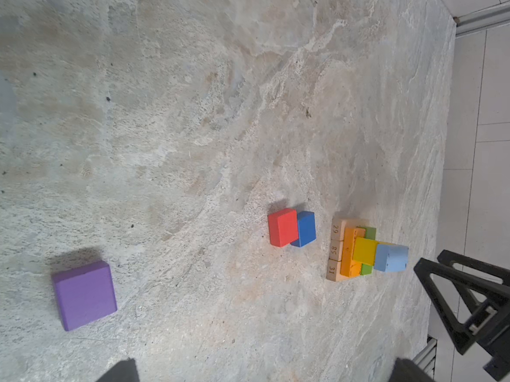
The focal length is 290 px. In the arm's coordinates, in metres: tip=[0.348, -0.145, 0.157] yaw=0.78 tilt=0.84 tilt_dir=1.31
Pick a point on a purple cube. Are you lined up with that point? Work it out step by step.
Purple cube: at (83, 285)
Where the gripper would land, going straight down: (110, 275)
Error right in the picture ≈ -0.020 m
Error up in the picture ≈ 0.001 m
Picture right, in the arm's axes = (cos(yaw), sin(yaw)) = (cos(0.78), sin(0.78)) = (0.711, 0.703)
Picture up, in the arm's axes = (-sin(yaw), cos(yaw)) = (-0.703, 0.711)
Move = error right * picture right + error up * picture up = -0.020 * (0.711, 0.703) + 0.001 * (-0.703, 0.711) = (-0.015, -0.013) m
Target = tip + move = (0.348, -0.145) + (-0.015, -0.013) = (0.333, -0.158) m
Distance to move = sqrt((-0.015)^2 + (-0.013)^2) = 0.01985 m
Lined up (within 0.02 m)? 0.01985 < 0.02, so yes
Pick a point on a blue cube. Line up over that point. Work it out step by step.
Blue cube: at (306, 229)
Where the gripper would land, going straight down: (110, 275)
Error right in the picture ≈ 0.195 m
Error up in the picture ≈ 0.010 m
Picture right, in the arm's axes = (cos(yaw), sin(yaw)) = (cos(0.78), sin(0.78)) = (0.711, 0.703)
Picture up, in the arm's axes = (-sin(yaw), cos(yaw)) = (-0.703, 0.711)
Move = error right * picture right + error up * picture up = 0.195 * (0.711, 0.703) + 0.010 * (-0.703, 0.711) = (0.132, 0.144) m
Target = tip + move = (0.348, -0.145) + (0.132, 0.144) = (0.480, -0.001) m
Distance to move = sqrt(0.132^2 + 0.144^2) = 0.195 m
Already lined up (within 0.02 m)? 0.195 >= 0.02, so no
